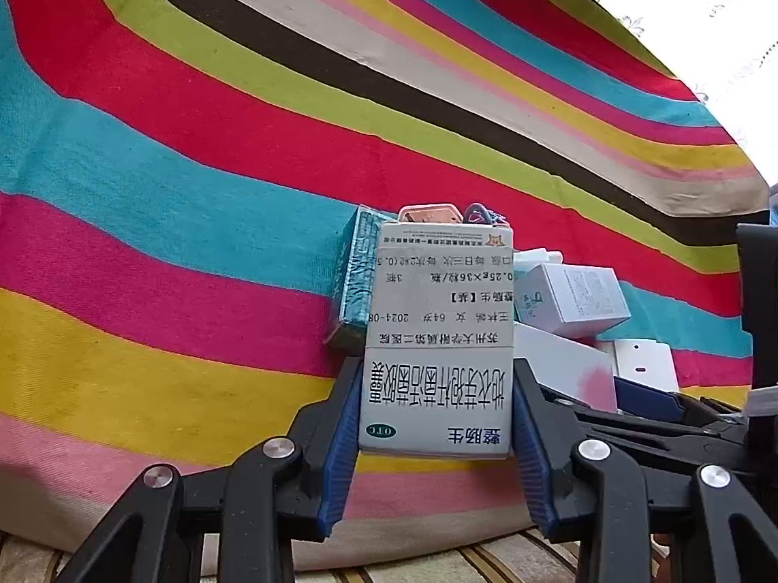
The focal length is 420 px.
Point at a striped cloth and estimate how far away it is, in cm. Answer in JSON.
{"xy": [135, 169], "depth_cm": 16.6}
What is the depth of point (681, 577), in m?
0.05
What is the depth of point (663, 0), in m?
0.54
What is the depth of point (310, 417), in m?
0.09
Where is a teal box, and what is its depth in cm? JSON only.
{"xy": [360, 278], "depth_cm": 19.0}
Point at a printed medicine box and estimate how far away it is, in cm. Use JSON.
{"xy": [441, 333], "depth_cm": 10.9}
